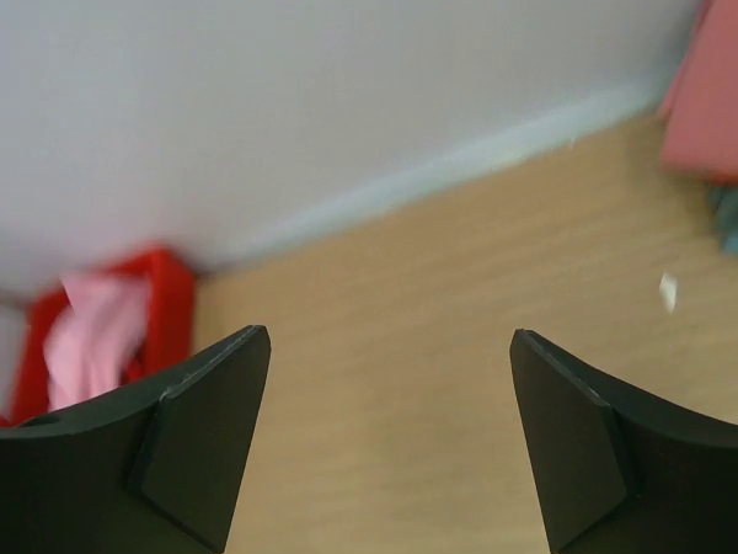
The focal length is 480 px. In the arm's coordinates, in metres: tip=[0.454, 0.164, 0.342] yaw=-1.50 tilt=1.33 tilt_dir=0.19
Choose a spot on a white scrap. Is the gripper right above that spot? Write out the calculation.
White scrap: at (668, 286)
Going straight down, the gripper lands at: (562, 444)
Error right in the image: about 0.107 m
Error up in the image: about 0.125 m
Image right, in the arm's axes = (cos(yaw), sin(yaw)) = (cos(-1.50), sin(-1.50)) = (0.071, -0.997)
Image up, in the arm's axes = (-sin(yaw), cos(yaw)) = (0.997, 0.071)
Move = error right * image right + error up * image up = 0.107 * (0.071, -0.997) + 0.125 * (0.997, 0.071) = (0.132, -0.098) m
Target = tip + move = (0.454, 0.164) + (0.132, -0.098) = (0.586, 0.066) m
Length of the move = sqrt(0.132^2 + (-0.098)^2) = 0.164 m
Lined up (within 0.02 m)? 0.164 >= 0.02, so no
